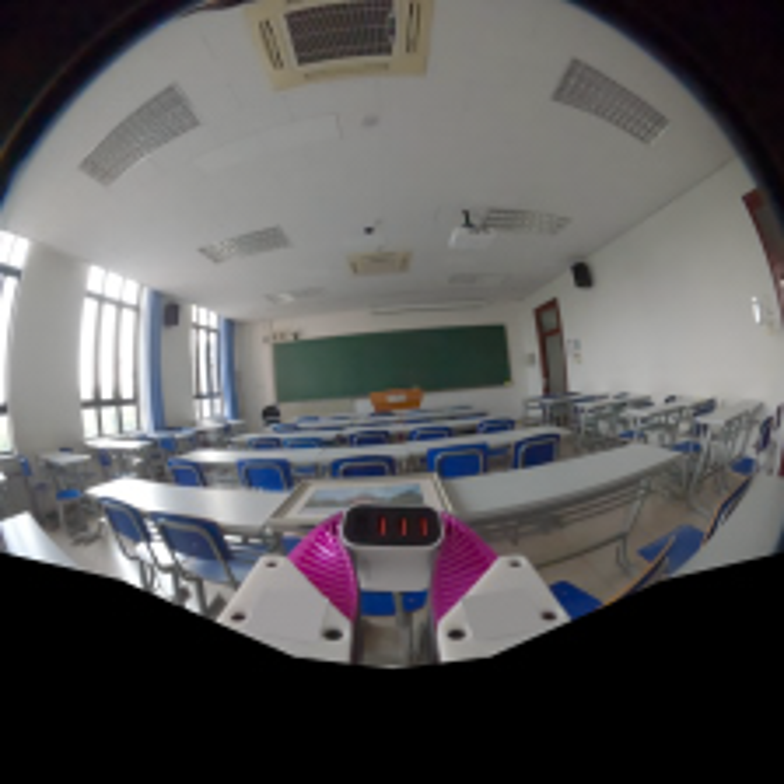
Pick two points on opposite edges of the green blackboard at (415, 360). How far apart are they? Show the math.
True span: about 535.7 cm
Endpoints: (278, 371), (505, 354)
Apparent span = sqrt((505 - 278)^2 + (371 - 354)^2) = 228 px
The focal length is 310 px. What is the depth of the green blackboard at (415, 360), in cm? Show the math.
Distance = focal length * true span / apparent span = 310 * 535.7 / 228 = 728.4 cm
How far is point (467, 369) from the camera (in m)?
6.92
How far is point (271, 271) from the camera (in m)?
4.13
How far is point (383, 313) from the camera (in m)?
6.96
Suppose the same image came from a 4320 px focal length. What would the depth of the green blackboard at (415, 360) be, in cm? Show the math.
Distance = focal length * true span / apparent span = 4320 * 535.7 / 228 = 10150.1 cm
